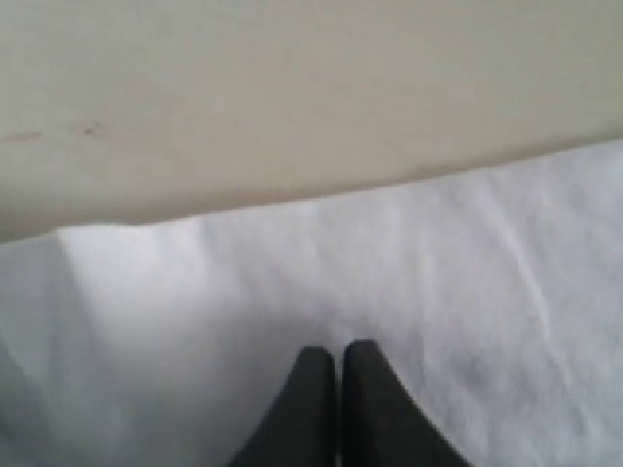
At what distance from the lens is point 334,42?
138mm

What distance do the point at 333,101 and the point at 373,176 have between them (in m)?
0.02

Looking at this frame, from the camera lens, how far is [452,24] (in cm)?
13.2

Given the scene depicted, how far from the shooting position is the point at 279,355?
0.13 m

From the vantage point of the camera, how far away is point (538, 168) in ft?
0.41

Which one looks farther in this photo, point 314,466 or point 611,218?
point 611,218

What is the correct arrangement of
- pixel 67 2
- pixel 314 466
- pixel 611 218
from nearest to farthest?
pixel 314 466, pixel 611 218, pixel 67 2

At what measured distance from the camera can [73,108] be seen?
6.04 inches

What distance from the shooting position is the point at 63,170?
15.3 cm

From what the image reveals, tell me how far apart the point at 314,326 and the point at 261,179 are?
33 millimetres

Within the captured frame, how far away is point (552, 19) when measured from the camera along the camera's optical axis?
0.416ft

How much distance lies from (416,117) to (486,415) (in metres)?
0.06

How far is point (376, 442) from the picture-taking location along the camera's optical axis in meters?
0.08

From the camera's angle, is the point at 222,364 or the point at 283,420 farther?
the point at 222,364

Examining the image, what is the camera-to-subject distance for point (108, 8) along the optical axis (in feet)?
0.50

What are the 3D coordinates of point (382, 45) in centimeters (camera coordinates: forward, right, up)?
(13.5, 1.5, 3.9)

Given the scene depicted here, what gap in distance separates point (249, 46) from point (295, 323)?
6.0 centimetres

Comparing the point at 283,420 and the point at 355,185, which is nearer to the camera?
the point at 283,420

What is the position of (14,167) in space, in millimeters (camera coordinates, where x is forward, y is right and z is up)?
(156, -68, 15)

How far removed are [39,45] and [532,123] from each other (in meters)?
0.11

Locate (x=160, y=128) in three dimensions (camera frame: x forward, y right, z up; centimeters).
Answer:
(14.7, -3.3, 2.3)

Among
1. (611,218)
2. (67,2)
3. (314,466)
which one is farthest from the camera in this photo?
(67,2)

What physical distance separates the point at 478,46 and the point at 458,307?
0.05m
